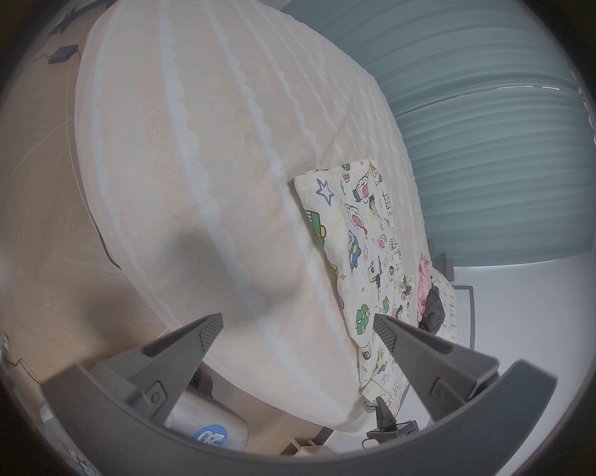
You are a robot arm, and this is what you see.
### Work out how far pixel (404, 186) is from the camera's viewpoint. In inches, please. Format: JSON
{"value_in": 24.1}

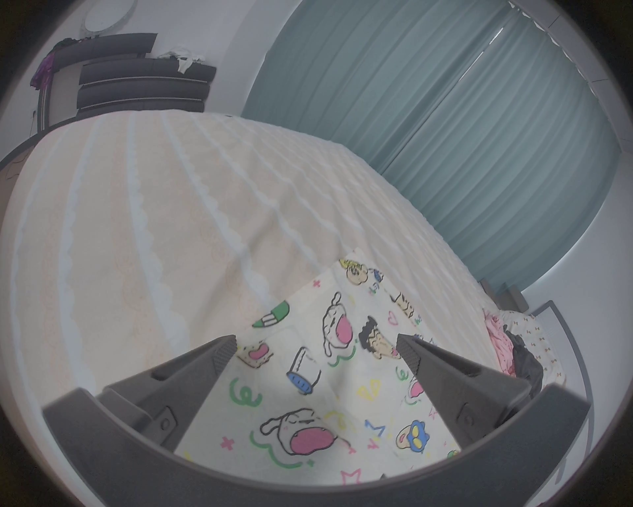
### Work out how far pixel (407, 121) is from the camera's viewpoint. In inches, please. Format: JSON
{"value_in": 36.9}

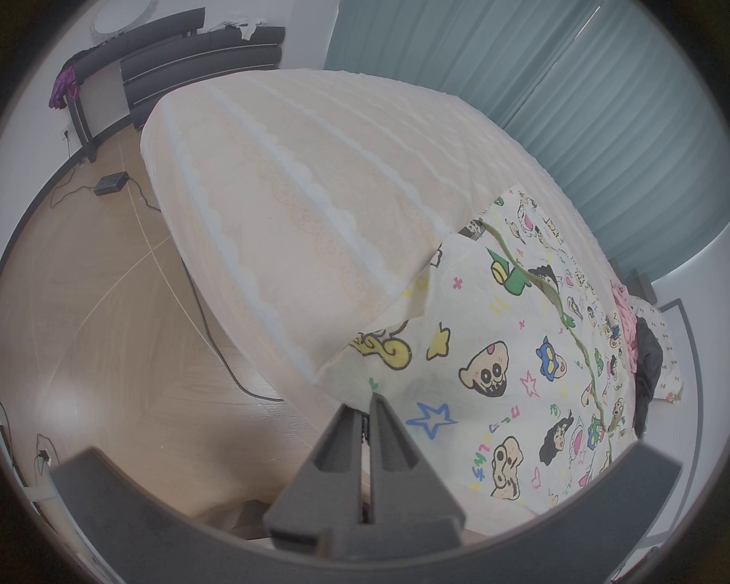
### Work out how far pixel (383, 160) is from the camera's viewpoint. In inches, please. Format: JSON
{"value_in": 7.0}

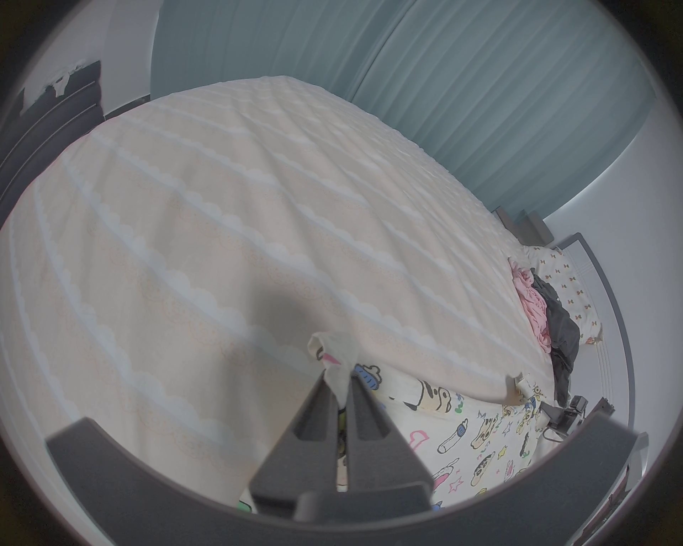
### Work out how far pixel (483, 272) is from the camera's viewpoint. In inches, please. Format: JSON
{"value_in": 14.9}

